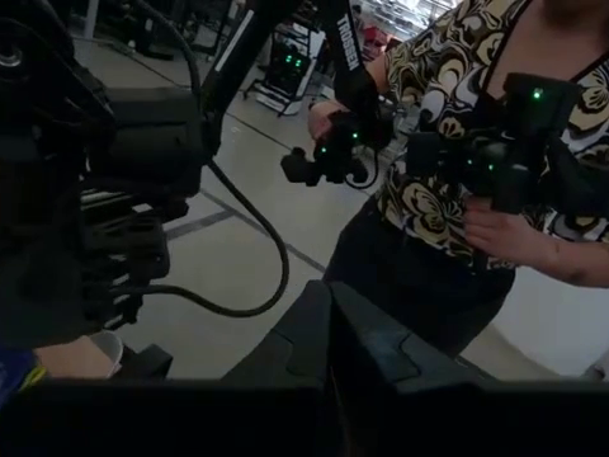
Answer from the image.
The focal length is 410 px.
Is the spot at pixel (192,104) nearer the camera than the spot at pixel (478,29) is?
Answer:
yes
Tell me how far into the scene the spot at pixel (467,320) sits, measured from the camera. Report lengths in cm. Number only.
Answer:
76.5
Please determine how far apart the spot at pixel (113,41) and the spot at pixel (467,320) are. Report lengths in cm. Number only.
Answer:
525.6
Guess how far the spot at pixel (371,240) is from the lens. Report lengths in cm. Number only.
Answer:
80.2
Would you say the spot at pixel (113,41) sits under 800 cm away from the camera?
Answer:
yes
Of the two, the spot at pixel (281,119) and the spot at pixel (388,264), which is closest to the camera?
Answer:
spot at pixel (388,264)
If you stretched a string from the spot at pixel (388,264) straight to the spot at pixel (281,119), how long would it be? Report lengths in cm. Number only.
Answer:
450.7
